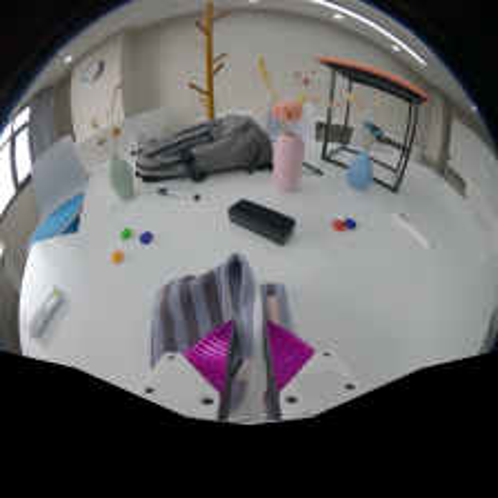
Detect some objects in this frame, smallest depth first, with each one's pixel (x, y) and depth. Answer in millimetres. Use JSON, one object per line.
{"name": "small colored ball", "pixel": [116, 256], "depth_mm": 320}
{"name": "small colored ball", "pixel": [145, 236], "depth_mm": 359}
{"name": "small colored ball", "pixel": [350, 223], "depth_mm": 390}
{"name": "pink vase", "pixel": [287, 150], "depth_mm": 410}
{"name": "green vase", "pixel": [121, 176], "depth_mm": 435}
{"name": "blue vase", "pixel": [361, 172], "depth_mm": 489}
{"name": "gray backpack", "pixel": [196, 152], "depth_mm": 492}
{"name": "blue and white chair", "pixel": [305, 127], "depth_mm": 1335}

